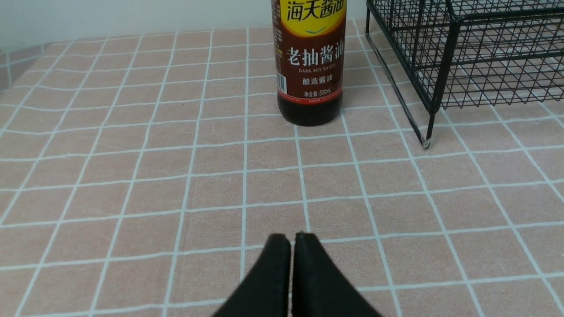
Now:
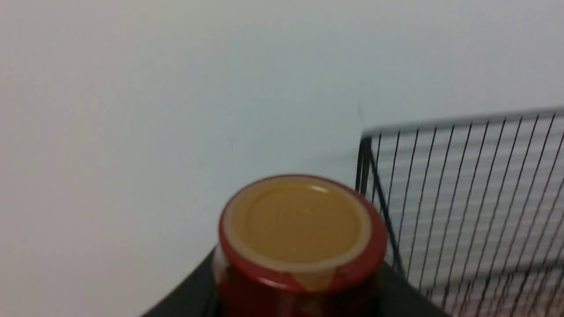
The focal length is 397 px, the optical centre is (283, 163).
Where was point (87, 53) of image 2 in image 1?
out of view
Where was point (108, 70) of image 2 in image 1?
out of view
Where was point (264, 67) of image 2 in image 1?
out of view
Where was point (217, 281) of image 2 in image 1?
on the gripper
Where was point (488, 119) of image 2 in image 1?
out of view
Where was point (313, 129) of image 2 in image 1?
out of view
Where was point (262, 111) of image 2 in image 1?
out of view
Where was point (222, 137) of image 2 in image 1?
out of view
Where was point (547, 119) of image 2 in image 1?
out of view
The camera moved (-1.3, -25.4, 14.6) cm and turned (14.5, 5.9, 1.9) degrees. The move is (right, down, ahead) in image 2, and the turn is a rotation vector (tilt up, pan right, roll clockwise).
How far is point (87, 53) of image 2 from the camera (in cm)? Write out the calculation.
Same point in image 1: out of view, so can't triangulate
Depth by eye ≈ 24.5 cm
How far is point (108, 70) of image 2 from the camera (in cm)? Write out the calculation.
Same point in image 1: out of view, so can't triangulate
Depth by eye ≈ 25.2 cm
